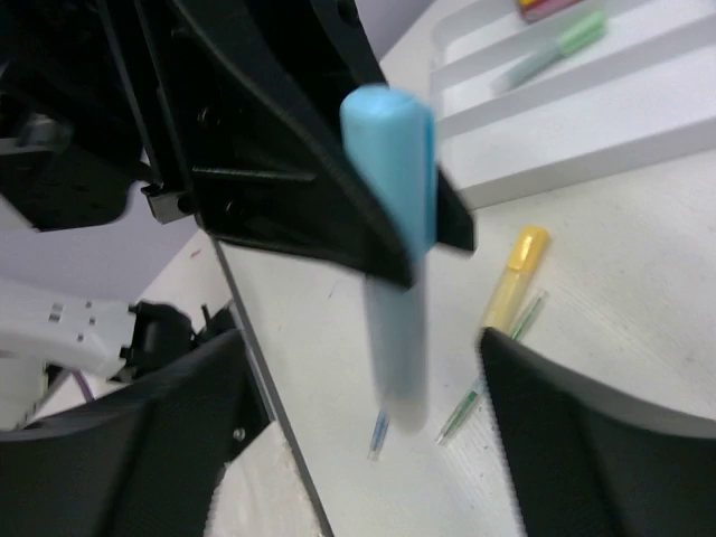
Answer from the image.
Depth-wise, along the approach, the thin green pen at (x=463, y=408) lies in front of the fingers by 6.6 cm.
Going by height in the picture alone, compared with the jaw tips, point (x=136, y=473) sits lower.
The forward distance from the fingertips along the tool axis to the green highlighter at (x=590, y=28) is 37.0 cm.
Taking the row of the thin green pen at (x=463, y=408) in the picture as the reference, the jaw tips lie above it.
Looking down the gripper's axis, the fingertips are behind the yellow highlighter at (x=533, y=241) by 17.8 cm.
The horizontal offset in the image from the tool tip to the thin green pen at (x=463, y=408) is 8.1 cm to the right.
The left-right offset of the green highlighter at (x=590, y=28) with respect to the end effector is 21.6 cm to the right.
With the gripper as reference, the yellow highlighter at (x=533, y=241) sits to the right.
